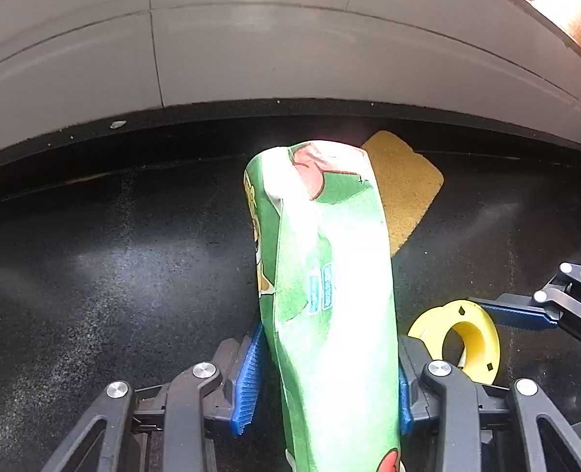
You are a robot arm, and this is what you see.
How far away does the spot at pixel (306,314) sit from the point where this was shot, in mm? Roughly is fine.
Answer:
83
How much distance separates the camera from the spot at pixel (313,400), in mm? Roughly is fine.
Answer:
68
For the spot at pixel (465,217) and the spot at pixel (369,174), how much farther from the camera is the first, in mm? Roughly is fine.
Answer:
134
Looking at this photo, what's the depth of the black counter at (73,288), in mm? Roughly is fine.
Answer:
160
